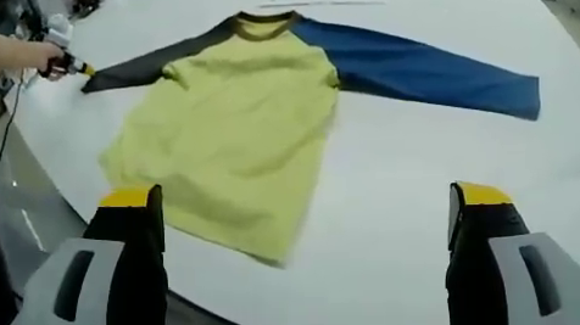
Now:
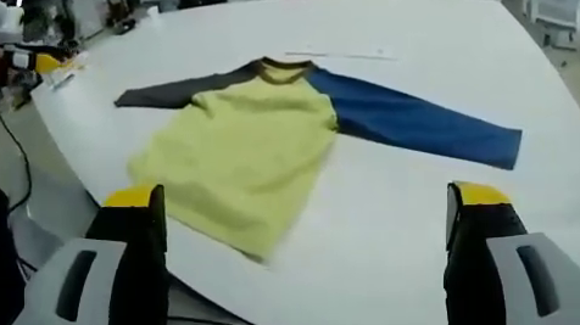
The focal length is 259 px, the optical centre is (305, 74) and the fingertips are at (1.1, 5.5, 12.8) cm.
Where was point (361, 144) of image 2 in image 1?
[369, 100]
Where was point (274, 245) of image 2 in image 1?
[288, 243]
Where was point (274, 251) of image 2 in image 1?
[288, 250]
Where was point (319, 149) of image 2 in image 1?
[321, 113]
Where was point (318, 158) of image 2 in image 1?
[321, 125]
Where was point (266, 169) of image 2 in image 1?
[259, 145]
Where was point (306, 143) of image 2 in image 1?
[303, 107]
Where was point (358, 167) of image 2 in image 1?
[371, 130]
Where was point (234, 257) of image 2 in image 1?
[243, 262]
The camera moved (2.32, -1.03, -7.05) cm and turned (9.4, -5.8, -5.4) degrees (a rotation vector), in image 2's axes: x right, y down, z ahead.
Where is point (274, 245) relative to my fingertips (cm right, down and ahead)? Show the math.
Match in image 1: (288, 243)
Lens distortion: too large to triangulate
Depth by eye: about 25.1 cm
Right of the camera: about -3.6 cm
Down from the camera: about 19.8 cm
From the fingertips = (right, down, depth) - fingertips = (-3.6, 19.8, 25.1) - (1.1, 5.5, 12.8) = (-4.7, 14.3, 12.3) cm
Would the fingertips close on that exact spot? no
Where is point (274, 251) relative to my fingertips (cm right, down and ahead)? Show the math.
Match in image 1: (288, 250)
Lens distortion: too large to triangulate
Depth by eye: about 24.5 cm
Right of the camera: about -3.6 cm
Down from the camera: about 20.3 cm
From the fingertips = (right, down, depth) - fingertips = (-3.6, 20.3, 24.5) - (1.1, 5.5, 12.8) = (-4.7, 14.8, 11.7) cm
Would the fingertips close on that exact spot? no
